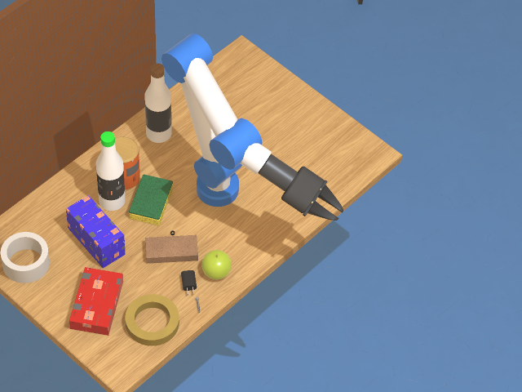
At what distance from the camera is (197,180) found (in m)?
3.485

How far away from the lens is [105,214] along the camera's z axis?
336.8 cm

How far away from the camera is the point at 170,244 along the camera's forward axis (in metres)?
3.393

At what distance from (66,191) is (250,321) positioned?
3.144 ft

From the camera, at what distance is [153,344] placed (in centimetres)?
326.0

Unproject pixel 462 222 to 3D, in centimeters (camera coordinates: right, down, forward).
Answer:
(59.3, 7.8, 450.9)

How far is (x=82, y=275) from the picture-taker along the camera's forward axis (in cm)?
332.3

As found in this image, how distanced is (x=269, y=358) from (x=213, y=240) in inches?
34.04

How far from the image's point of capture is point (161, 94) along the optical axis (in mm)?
3463

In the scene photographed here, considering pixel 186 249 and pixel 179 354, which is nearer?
pixel 186 249

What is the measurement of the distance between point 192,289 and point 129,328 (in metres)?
0.175

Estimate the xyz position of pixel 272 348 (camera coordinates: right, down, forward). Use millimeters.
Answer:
(30, 420, 4233)

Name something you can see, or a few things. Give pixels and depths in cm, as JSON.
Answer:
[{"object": "plug", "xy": [188, 280], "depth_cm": 334.1}, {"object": "box", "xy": [95, 231], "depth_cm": 334.0}]

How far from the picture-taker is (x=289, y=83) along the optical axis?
146.09 inches

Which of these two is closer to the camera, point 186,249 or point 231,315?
point 186,249

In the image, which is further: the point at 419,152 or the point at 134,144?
the point at 419,152

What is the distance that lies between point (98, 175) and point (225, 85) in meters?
0.473

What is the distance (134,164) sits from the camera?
3.445 m
